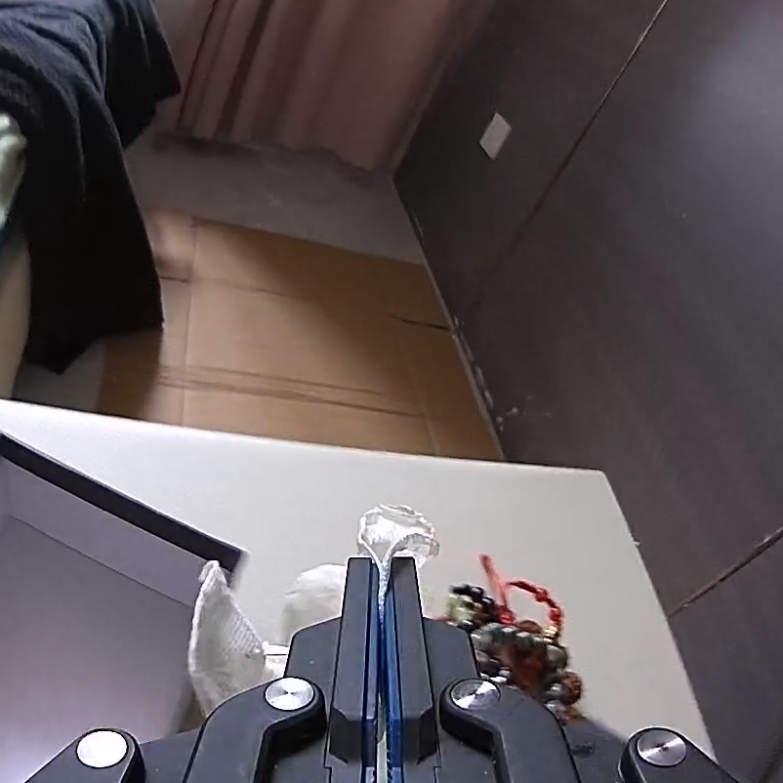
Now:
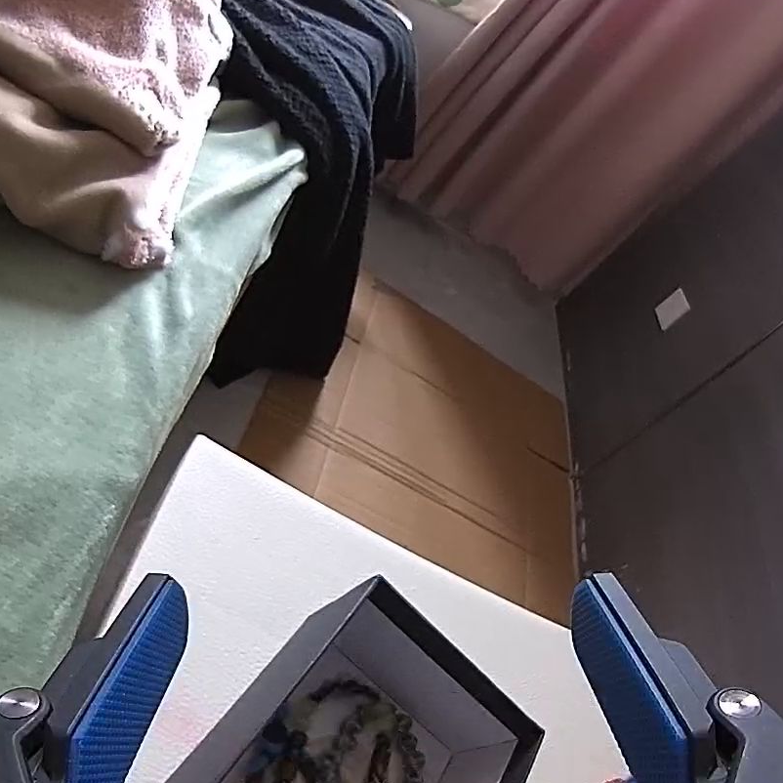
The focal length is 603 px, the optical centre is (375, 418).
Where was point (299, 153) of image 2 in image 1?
[4, 121]
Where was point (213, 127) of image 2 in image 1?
out of view
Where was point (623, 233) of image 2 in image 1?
[429, 87]
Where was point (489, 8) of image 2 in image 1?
out of view
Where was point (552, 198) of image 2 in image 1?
[345, 79]
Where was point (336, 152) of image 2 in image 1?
[47, 106]
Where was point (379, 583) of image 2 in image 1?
[1, 439]
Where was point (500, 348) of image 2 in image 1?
[342, 237]
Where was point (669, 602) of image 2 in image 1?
[583, 415]
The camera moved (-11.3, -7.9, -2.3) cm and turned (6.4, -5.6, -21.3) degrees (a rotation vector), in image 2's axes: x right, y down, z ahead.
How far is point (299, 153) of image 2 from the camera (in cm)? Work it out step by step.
In image 1: (4, 121)
Lens distortion: too large to triangulate
Depth: about 49.7 cm
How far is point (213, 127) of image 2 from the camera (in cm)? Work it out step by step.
In image 1: out of view, so can't triangulate
Depth: about 44.5 cm
